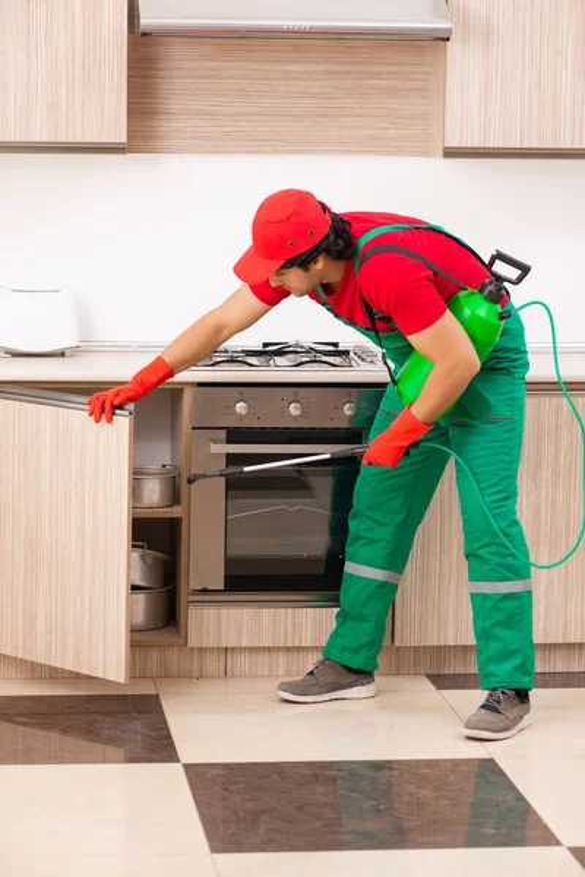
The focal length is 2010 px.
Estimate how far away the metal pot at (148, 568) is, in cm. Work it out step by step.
Edge pixels: (144, 543), (144, 588)
Physical span ≈ 12.6 cm
Span in pixels = 588 - 543 = 45 px
Distance from the camera = focal length × physical span / span in pixels = 2010 × 12.6 / 45 = 562.8 cm
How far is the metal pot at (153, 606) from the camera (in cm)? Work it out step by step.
Edge pixels: (150, 588), (150, 631)
Physical span ≈ 11.7 cm
Span in pixels = 631 - 588 = 43 px
Distance from the camera = focal length × physical span / span in pixels = 2010 × 11.7 / 43 = 546.9 cm
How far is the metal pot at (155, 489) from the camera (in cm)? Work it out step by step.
Edge pixels: (132, 486), (176, 486)
Physical span ≈ 12.0 cm
Span in pixels = 176 - 132 = 44 px
Distance from the camera = focal length × physical span / span in pixels = 2010 × 12.0 / 44 = 548.2 cm
